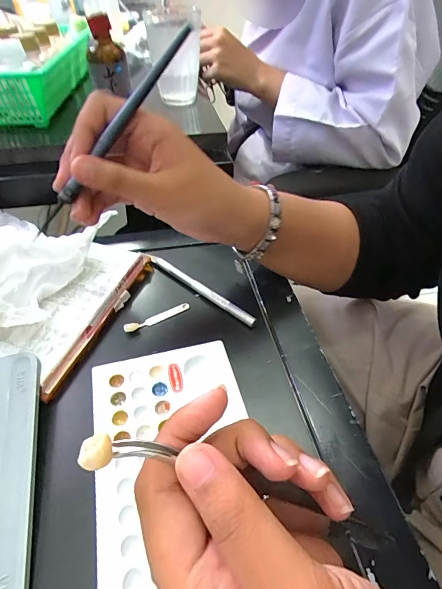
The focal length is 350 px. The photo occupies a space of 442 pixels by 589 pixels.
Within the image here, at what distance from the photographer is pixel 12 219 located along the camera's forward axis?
0.35 m

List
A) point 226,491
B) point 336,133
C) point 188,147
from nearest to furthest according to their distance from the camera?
point 226,491 < point 188,147 < point 336,133

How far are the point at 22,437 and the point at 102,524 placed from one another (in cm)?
7.1

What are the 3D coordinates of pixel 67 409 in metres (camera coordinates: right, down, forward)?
(-0.105, 0.079, 0.241)

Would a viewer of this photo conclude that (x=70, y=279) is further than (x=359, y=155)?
No

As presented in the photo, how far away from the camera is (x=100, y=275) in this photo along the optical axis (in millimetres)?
304

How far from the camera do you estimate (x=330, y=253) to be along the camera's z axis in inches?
11.68

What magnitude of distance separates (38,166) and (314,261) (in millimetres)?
297

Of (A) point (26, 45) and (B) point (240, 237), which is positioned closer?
(B) point (240, 237)

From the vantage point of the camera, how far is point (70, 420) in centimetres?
23.8

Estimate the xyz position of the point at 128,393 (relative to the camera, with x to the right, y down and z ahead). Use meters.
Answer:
(-0.060, 0.065, 0.230)

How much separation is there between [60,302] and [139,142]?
14.0cm

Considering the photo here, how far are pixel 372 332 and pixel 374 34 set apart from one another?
0.40 metres

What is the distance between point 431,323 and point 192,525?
36.1cm

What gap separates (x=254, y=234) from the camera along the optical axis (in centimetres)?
26.6

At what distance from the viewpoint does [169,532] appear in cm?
10.5

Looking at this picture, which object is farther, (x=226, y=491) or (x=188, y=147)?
(x=188, y=147)

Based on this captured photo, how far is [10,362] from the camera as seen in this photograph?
0.23 metres

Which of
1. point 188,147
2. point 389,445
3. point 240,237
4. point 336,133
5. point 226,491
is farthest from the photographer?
point 336,133

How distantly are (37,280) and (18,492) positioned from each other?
15.0cm

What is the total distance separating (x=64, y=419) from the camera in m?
0.24

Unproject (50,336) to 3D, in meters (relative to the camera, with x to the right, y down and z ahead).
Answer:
(-0.125, 0.031, 0.258)

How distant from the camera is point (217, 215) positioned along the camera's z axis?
23.6 cm
